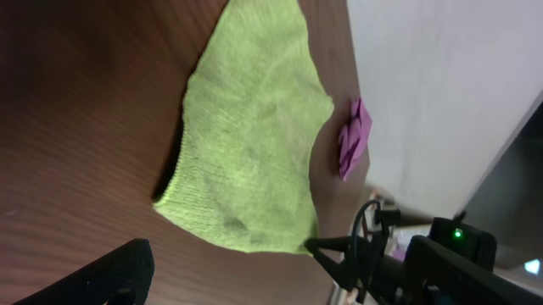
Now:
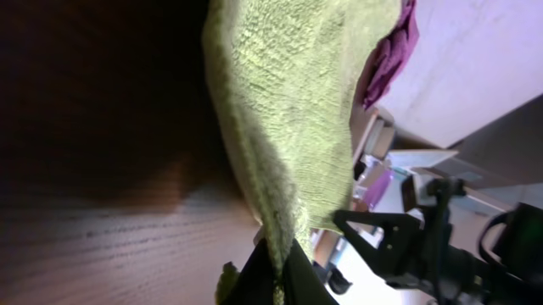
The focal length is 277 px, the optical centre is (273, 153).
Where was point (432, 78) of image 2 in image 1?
[406, 154]
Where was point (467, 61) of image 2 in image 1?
[425, 137]
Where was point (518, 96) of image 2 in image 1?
[479, 161]
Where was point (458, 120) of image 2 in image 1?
[446, 190]
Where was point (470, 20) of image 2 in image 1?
[411, 107]
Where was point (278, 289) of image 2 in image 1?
on the gripper
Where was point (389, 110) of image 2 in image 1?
[385, 188]
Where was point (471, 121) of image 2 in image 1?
[457, 189]
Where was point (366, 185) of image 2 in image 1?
hidden
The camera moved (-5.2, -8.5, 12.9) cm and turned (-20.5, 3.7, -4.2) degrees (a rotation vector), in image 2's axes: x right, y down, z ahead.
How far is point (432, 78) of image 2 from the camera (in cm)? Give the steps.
Same point in image 1: (406, 154)
Lens distortion: small
With the camera's turn undone = (406, 154) rotated by (20.5, -3.7, 4.2) degrees = (395, 62)
Parallax in x = 395 - 432 = -37 px
Pixels from centre = 395 - 273 = 122 px
Depth = (focal length * move right - pixels from centre * move ahead) / parallax = (277 * (-5.2) - 122 * 12.9) / (-37) = (-1440.4 - 1573.8) / (-37) = -3014.2 / (-37) = 81.5 cm
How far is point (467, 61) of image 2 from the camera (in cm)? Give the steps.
Same point in image 1: (425, 137)
Lens distortion: small
With the camera's turn undone = (425, 137) rotated by (20.5, -3.7, 4.2) degrees = (418, 45)
Parallax in x = 418 - 467 = -49 px
Pixels from centre = 418 - 273 = 145 px
Depth = (focal length * move right - pixels from centre * move ahead) / parallax = (277 * (-5.2) - 145 * 12.9) / (-49) = (-1440.4 - 1870.5) / (-49) = -3310.9 / (-49) = 67.6 cm
